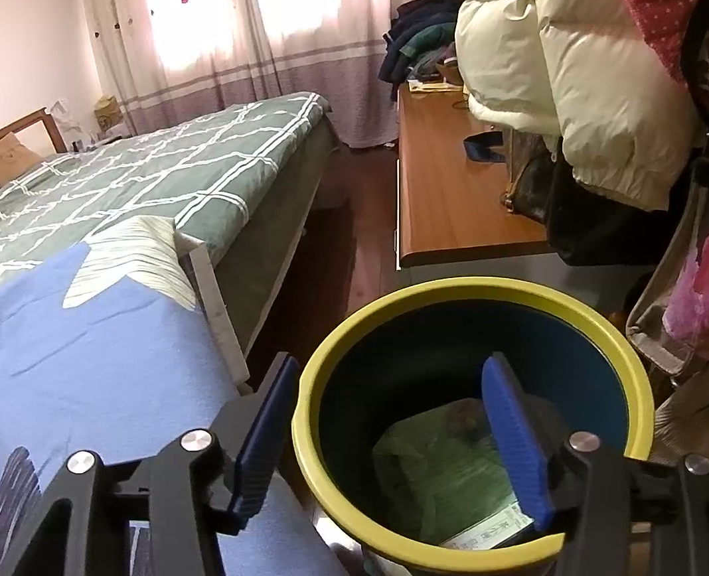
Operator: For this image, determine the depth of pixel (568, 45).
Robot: Roughly 21.3 cm.
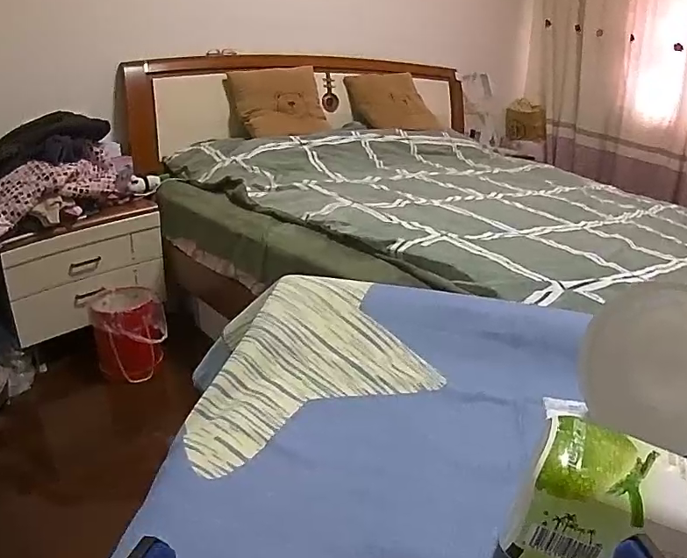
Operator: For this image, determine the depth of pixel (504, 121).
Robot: Roughly 354.1 cm.
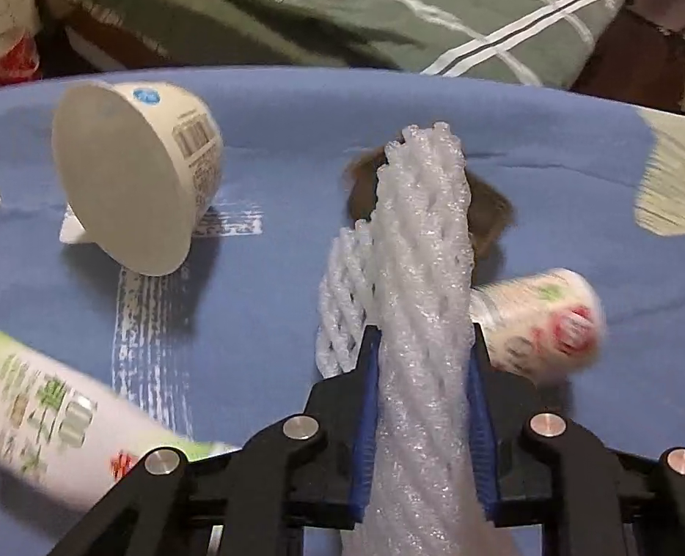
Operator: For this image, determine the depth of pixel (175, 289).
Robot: Roughly 20.9 cm.
